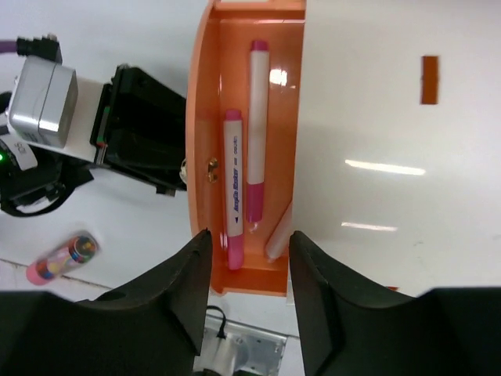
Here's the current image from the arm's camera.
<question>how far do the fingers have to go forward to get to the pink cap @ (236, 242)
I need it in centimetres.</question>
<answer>3.8 cm</answer>
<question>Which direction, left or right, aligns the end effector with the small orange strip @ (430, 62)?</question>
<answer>right</answer>
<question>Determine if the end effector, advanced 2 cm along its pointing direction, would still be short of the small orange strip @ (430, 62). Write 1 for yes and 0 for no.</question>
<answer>1</answer>
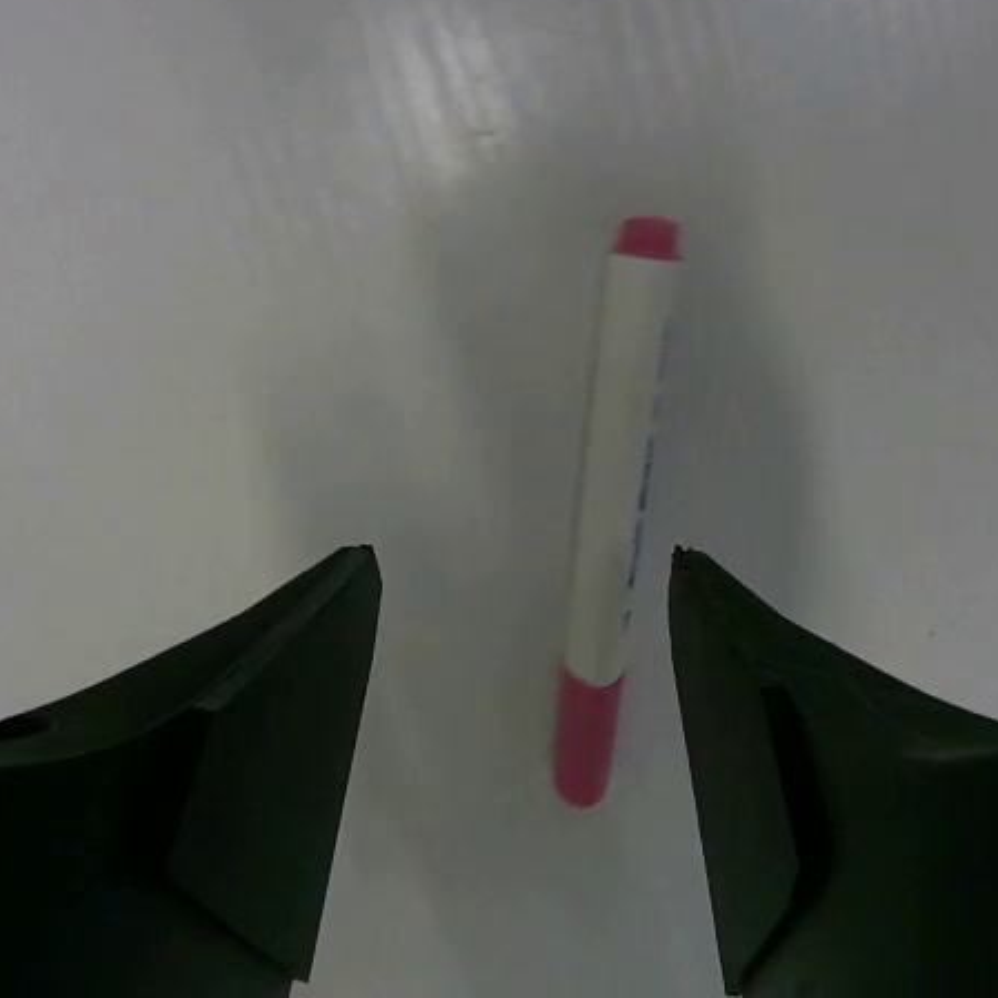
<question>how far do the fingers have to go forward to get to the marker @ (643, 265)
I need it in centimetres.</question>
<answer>4.8 cm</answer>
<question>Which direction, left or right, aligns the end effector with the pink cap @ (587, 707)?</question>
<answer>right</answer>
